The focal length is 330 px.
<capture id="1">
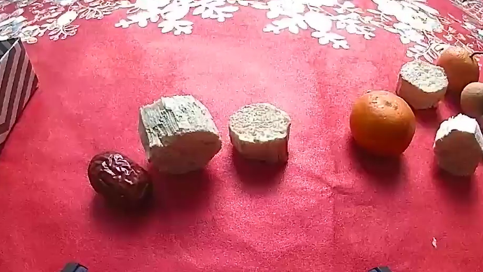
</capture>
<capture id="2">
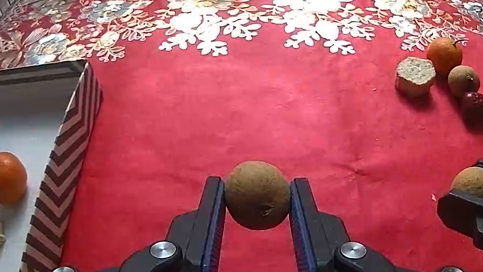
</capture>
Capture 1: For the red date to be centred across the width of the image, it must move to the right.
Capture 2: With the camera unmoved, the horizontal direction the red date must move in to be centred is left.
